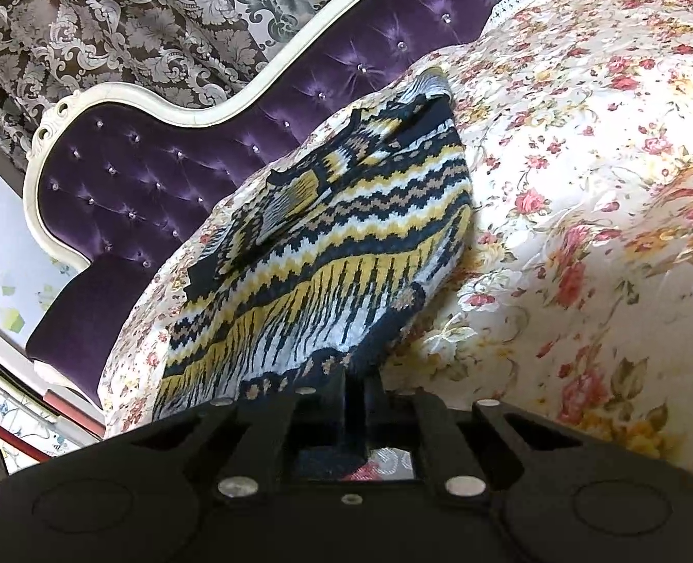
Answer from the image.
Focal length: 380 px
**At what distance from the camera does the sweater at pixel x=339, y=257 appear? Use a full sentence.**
Along the camera's viewing axis, the sweater at pixel x=339, y=257 is 27.2 centimeters out.

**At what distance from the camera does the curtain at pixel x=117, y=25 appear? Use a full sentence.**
The camera sees the curtain at pixel x=117, y=25 at a depth of 55.8 centimeters.

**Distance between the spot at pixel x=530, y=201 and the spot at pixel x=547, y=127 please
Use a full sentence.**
A string stretched from the spot at pixel x=530, y=201 to the spot at pixel x=547, y=127 would measure 7.1 centimeters.

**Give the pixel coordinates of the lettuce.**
The camera can't see the lettuce from here.

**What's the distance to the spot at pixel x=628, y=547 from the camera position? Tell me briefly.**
The spot at pixel x=628, y=547 sits 3.3 centimeters from the camera.

